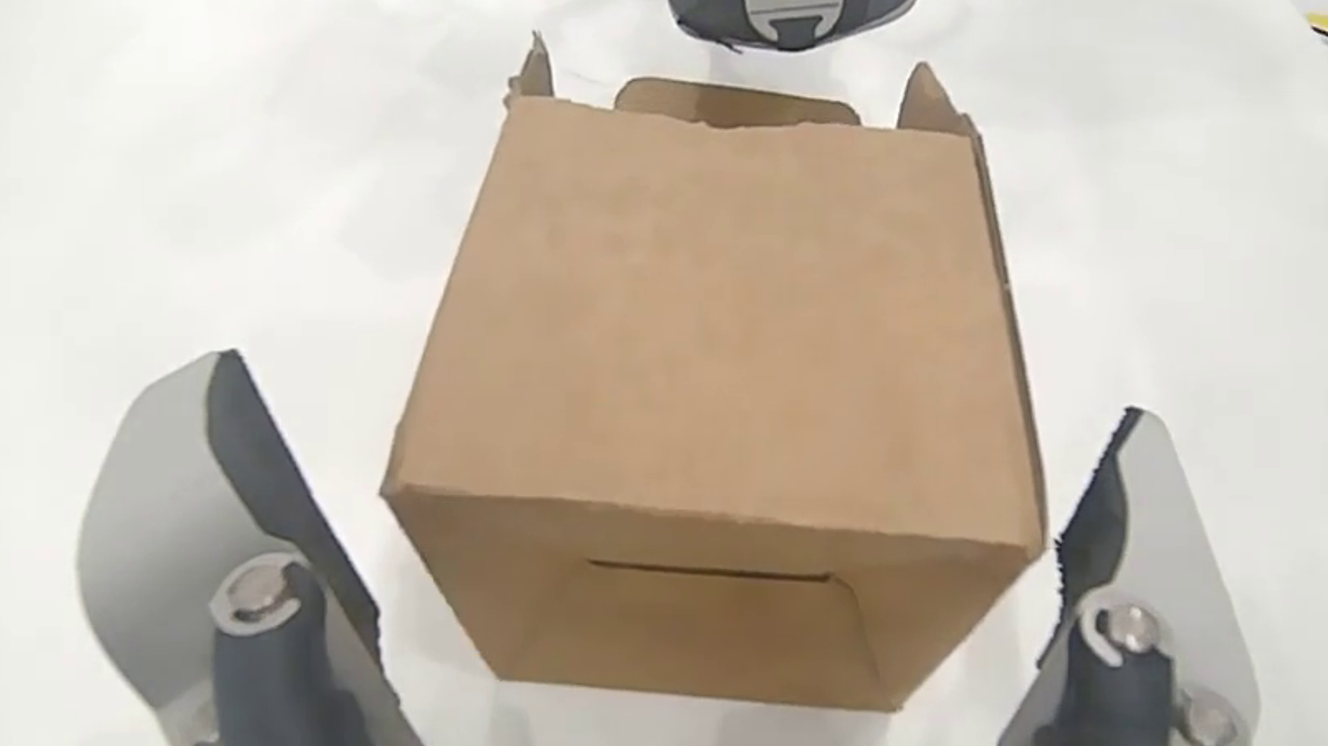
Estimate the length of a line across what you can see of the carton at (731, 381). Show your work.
Physical span ≈ 8.0 cm
Opposite edges: (421, 360), (1031, 402)
Span in the image = √((1031 − 421)² + (402 − 360)²) = 611 px
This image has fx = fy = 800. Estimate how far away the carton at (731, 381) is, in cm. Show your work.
Depth = focal length × physical span / span in the image = 800 × 8.0 / 611 = 10.5 cm
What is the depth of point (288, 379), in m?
0.198
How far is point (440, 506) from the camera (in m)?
0.095
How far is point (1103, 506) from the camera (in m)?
0.101
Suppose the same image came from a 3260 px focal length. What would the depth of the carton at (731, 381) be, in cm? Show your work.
Depth = focal length × physical span / span in the image = 3260 × 8.0 / 611 = 42.7 cm
